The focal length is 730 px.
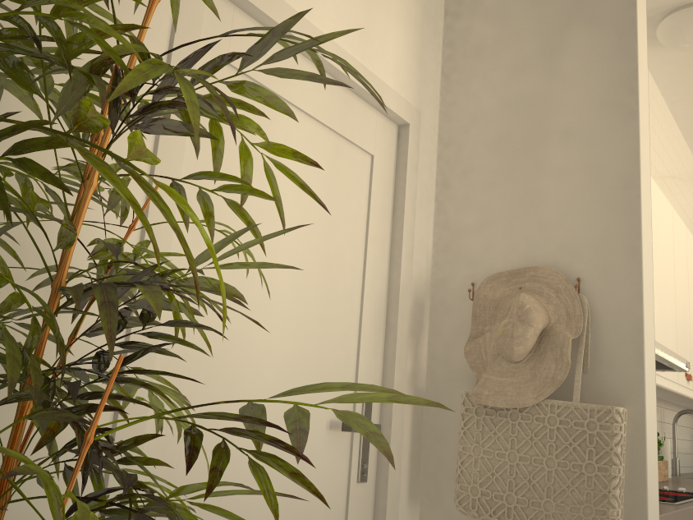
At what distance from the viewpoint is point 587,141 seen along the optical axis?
6.58 ft

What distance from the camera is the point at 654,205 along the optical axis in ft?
11.1

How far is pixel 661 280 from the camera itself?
3.40 meters

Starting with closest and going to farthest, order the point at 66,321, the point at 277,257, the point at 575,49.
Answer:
1. the point at 66,321
2. the point at 277,257
3. the point at 575,49

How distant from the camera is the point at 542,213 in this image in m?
2.03

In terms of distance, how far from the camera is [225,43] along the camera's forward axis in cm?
154

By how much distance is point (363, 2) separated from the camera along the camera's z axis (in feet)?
6.44

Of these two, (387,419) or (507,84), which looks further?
(507,84)

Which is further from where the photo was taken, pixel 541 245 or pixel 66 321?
pixel 541 245

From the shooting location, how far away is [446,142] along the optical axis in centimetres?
226

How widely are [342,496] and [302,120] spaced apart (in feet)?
3.05

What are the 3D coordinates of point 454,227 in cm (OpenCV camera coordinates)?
(32, -10, 218)

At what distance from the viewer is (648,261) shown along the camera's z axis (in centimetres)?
190

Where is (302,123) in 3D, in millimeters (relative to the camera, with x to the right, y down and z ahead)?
(-107, -331, 1765)

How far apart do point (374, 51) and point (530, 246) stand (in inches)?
27.3

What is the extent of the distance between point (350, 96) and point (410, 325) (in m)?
0.66

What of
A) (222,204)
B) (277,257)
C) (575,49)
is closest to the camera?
(222,204)

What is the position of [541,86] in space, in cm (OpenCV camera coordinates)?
(57, -51, 212)

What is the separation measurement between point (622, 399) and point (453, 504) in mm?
541

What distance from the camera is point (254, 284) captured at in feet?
5.21

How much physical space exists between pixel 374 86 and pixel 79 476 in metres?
1.25

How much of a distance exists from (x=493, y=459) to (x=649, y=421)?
40cm
